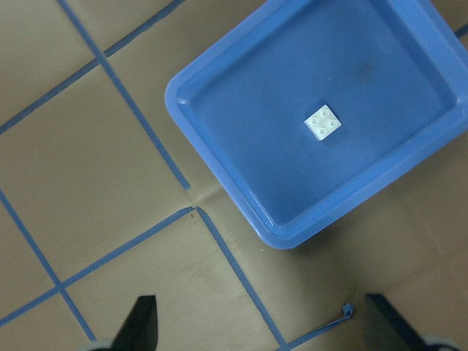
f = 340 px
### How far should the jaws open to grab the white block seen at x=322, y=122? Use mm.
34 millimetres

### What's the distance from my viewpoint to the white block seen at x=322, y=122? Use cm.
43.1 centimetres

